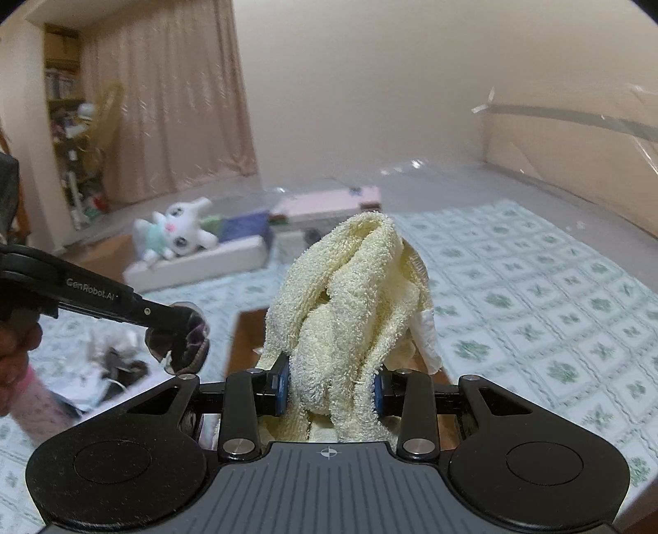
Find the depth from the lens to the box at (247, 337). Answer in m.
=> roughly 0.41 metres
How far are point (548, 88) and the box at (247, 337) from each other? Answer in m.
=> roughly 1.45 metres
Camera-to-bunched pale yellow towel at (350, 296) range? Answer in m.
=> roughly 0.11 metres
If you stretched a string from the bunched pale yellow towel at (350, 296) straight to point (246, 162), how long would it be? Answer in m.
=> roughly 2.18 metres
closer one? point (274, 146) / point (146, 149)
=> point (274, 146)
